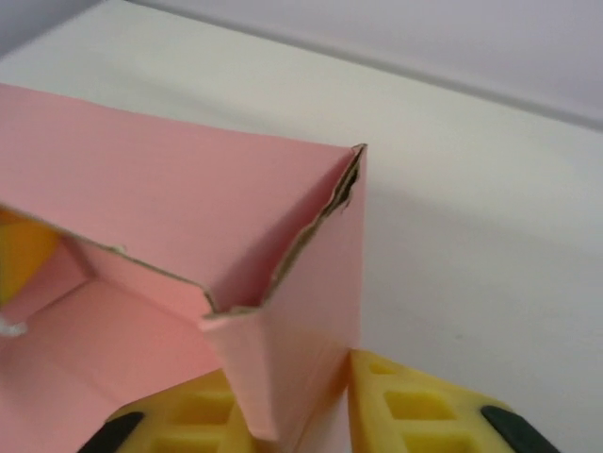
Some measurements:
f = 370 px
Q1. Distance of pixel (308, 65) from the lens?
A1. 17.3 in

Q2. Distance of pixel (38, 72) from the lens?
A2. 18.0 in

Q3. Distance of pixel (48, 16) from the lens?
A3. 20.7 in

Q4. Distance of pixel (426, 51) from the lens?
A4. 16.4 in

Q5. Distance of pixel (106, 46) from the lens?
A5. 19.1 in

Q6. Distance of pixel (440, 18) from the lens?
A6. 15.0 in

